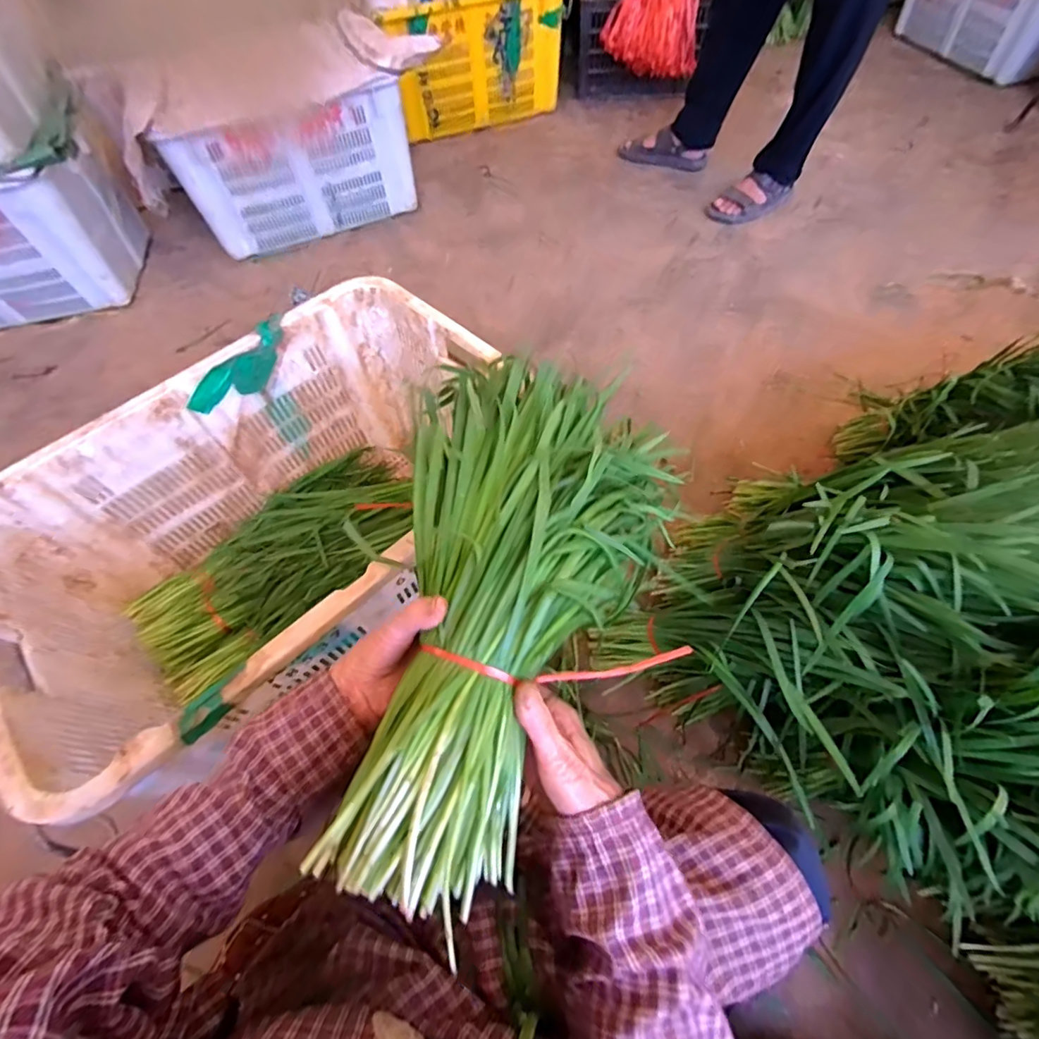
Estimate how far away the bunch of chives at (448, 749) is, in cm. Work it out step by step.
Edge pixels: (576, 376), (347, 894)
Actual size ≈ 41.3 cm
Apparent size = √((576 − 347)² + (894 − 376)²) = 566 px
Focal length ≈ 510 px
Depth = focal length × actual size / apparent size = 510 × 41.3 / 566 = 37.2 cm
